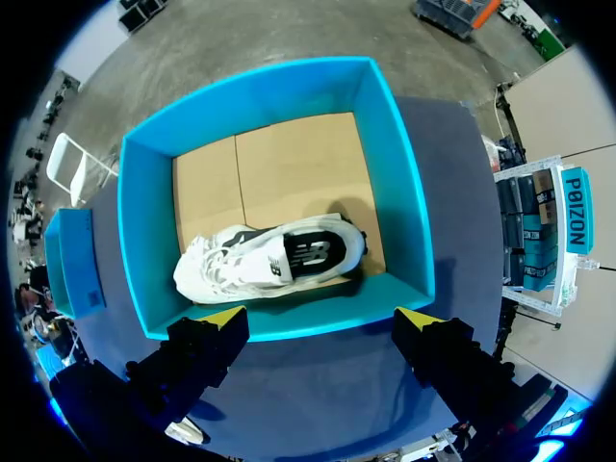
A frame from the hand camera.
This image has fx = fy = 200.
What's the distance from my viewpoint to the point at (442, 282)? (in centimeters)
About 33.0 cm
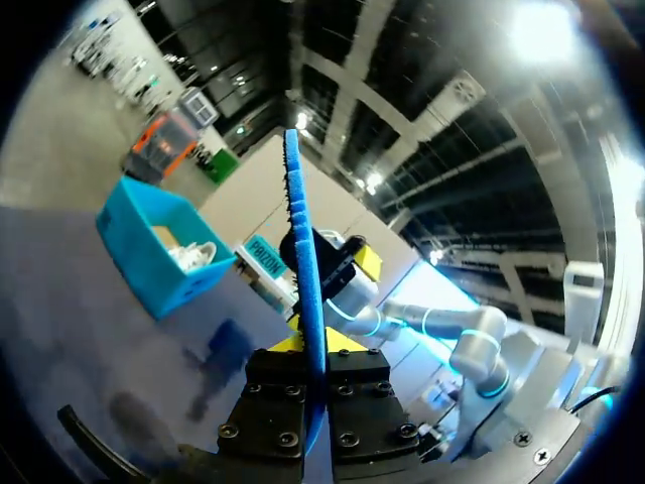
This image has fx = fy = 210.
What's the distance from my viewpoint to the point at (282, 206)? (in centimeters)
About 248.2 cm
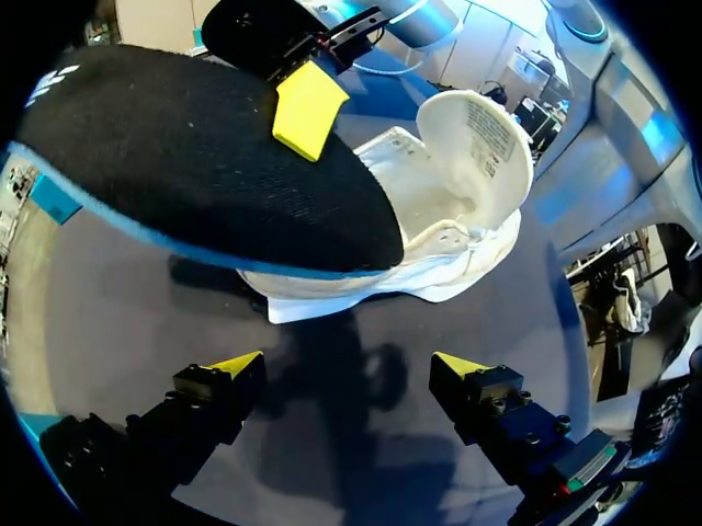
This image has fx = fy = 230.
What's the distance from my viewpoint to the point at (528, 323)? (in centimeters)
About 21.9 cm
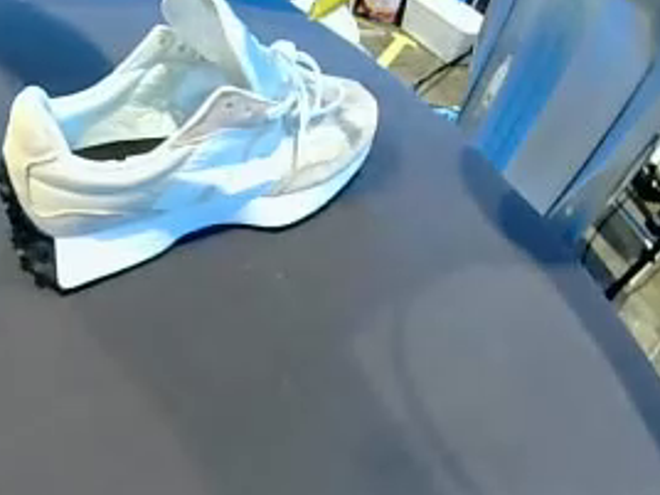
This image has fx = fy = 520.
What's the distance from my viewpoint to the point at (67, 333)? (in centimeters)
About 28.1 cm
